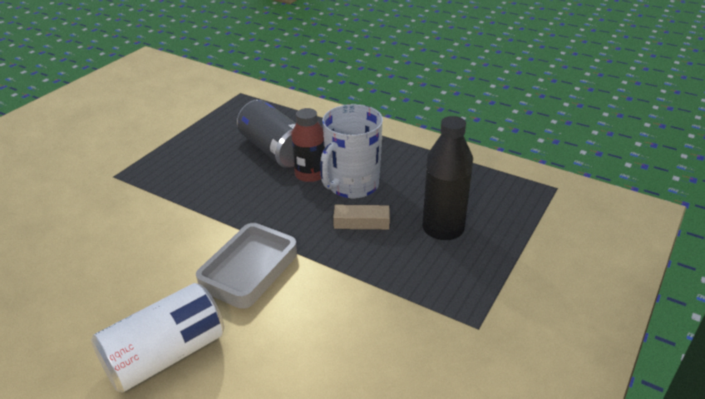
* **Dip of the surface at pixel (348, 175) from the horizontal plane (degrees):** 88
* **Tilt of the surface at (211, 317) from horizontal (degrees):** 58
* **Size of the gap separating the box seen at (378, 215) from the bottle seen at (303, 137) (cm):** 8.9
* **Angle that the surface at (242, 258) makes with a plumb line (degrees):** 90
